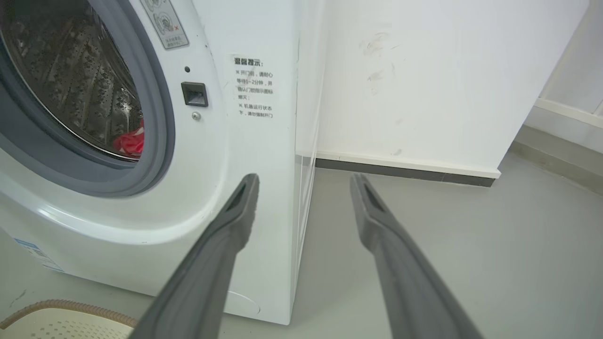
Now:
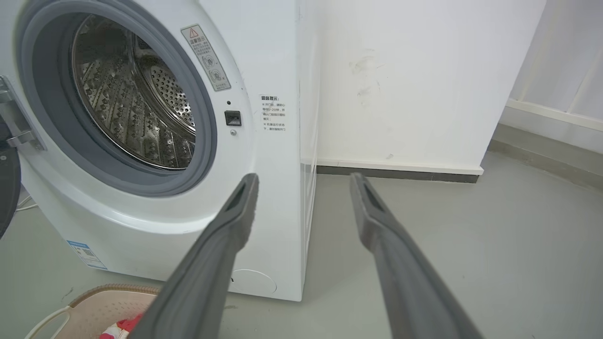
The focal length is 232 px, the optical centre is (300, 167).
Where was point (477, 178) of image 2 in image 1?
[493, 181]
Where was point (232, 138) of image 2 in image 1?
[196, 125]
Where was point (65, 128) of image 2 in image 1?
out of view
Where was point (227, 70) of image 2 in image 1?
[183, 15]
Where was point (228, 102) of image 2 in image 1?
[186, 69]
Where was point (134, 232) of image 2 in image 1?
[84, 238]
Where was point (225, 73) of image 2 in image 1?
[179, 19]
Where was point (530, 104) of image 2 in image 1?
[553, 102]
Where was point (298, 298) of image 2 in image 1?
[286, 321]
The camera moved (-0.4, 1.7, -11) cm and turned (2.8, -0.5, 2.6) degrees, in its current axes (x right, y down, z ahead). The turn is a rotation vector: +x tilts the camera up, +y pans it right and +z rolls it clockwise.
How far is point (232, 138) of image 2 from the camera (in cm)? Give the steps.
Same point in image 1: (196, 125)
Lens distortion: small
With the camera's turn undone = (196, 125) rotated by (-2.8, 0.5, -2.6) degrees = (198, 141)
Disparity in x = 198 - 232 = -34 px
Pixels from centre = 198 - 300 = -102 px
Depth = (focal length * move right - pixels from centre * move ahead) / disparity = (232 * (-0.4) - (-102) * (-11)) / (-34) = (-92.8 - 1122) / (-34) = -1214.8 / (-34) = 35.7 cm
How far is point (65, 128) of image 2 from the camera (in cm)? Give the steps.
Same point in image 1: out of view, so can't triangulate
Depth by eye: about 41.4 cm
